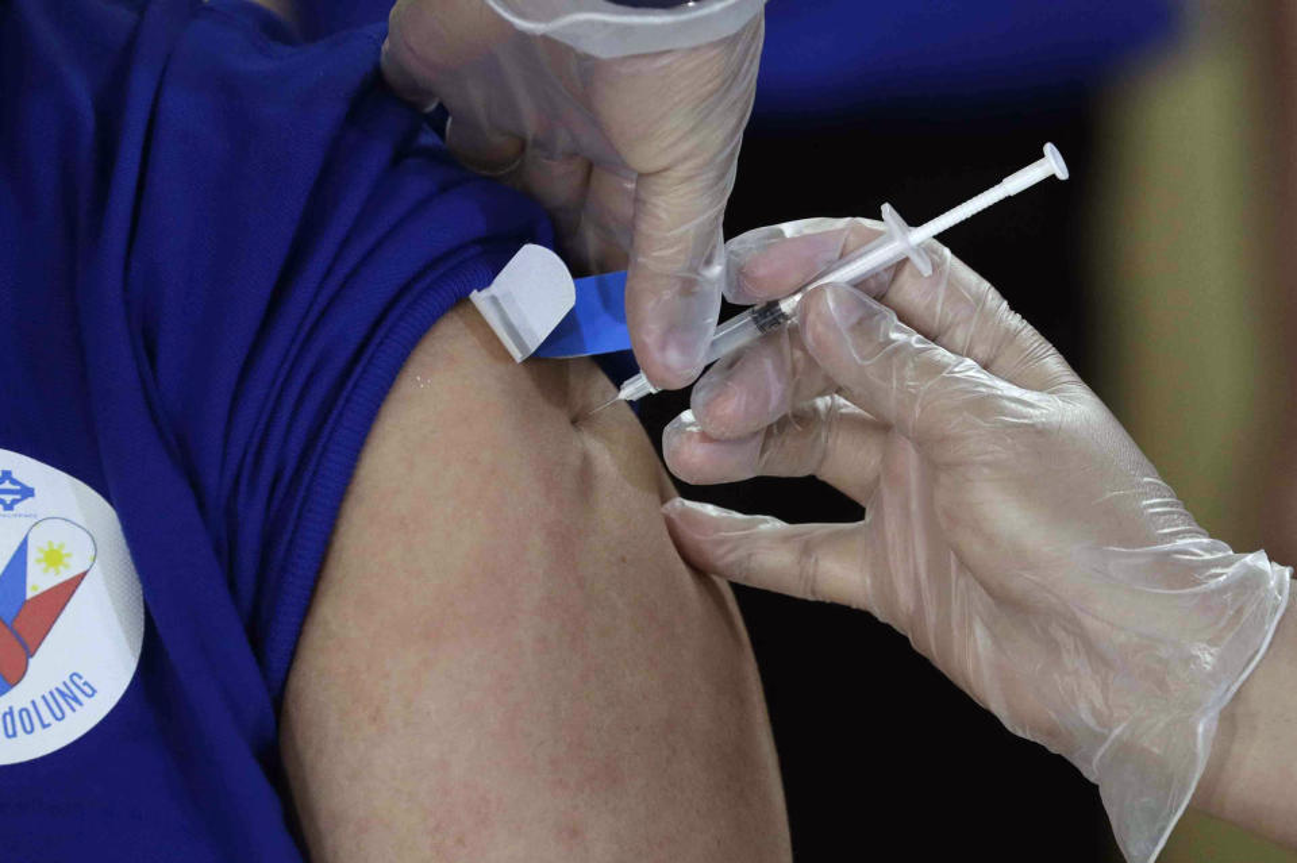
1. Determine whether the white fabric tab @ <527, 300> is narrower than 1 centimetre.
No
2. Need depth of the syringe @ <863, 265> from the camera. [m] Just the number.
0.327
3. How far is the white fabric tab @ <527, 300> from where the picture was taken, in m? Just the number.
0.309
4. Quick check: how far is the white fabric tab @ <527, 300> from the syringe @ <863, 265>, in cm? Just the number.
7.6
